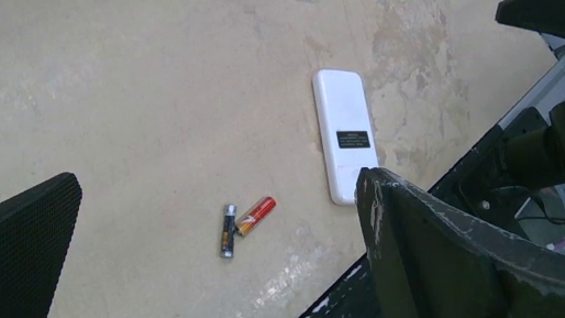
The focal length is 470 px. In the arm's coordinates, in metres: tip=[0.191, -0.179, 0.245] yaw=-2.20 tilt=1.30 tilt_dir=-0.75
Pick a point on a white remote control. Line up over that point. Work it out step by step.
White remote control: pixel (346, 133)
Spot straight below the gripper: (112, 255)
Gap right in the picture ≈ 0.203 m
Gap up in the picture ≈ 0.119 m
Picture right, in the arm's axes = (cos(yaw), sin(yaw)) = (cos(-2.20), sin(-2.20)) = (-0.589, -0.808)
Picture up, in the arm's axes = (-sin(yaw), cos(yaw)) = (0.808, -0.589)
Move = gap right · picture right + gap up · picture up = 0.203 · (-0.589, -0.808) + 0.119 · (0.808, -0.589) = (-0.023, -0.234) m
New position = tip + move = (0.191, -0.179) + (-0.023, -0.234) = (0.168, -0.413) m
Distance to move = √((-0.023)² + (-0.234)²) = 0.235 m
Lined up before the move (within 0.02 m)? 0.235 ≥ 0.02, so no
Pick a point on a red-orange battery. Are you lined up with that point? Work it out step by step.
Red-orange battery: pixel (246, 223)
Spot straight below the gripper: (112, 255)
Gap right in the picture ≈ 0.103 m
Gap up in the picture ≈ 0.030 m
Picture right, in the arm's axes = (cos(yaw), sin(yaw)) = (cos(-2.20), sin(-2.20)) = (-0.589, -0.808)
Picture up, in the arm's axes = (-sin(yaw), cos(yaw)) = (0.808, -0.589)
Move = gap right · picture right + gap up · picture up = 0.103 · (-0.589, -0.808) + 0.030 · (0.808, -0.589) = (-0.036, -0.101) m
New position = tip + move = (0.191, -0.179) + (-0.036, -0.101) = (0.155, -0.280) m
Distance to move = √((-0.036)² + (-0.101)²) = 0.107 m
Lined up (within 0.02 m)? 0.107 ≥ 0.02, so no
